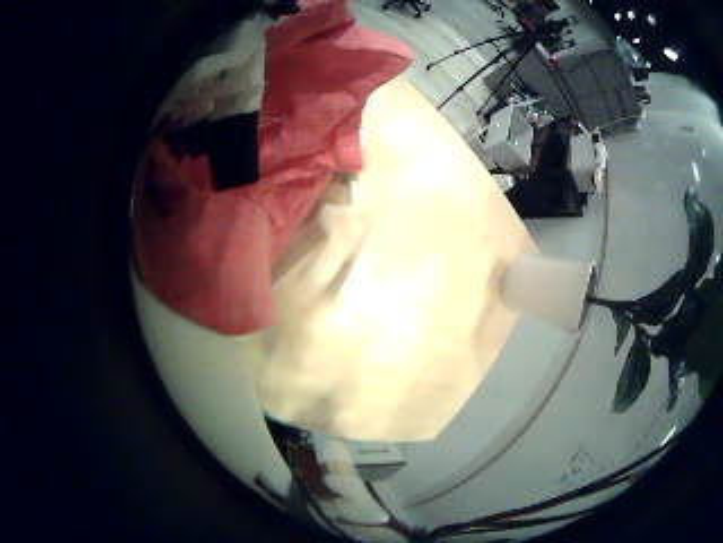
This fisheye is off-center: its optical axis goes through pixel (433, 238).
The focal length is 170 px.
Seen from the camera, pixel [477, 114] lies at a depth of 140cm.
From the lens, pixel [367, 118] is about 24cm away.
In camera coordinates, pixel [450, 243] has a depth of 34cm.
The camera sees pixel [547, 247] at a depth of 104cm.
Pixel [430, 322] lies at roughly 33cm from the camera.
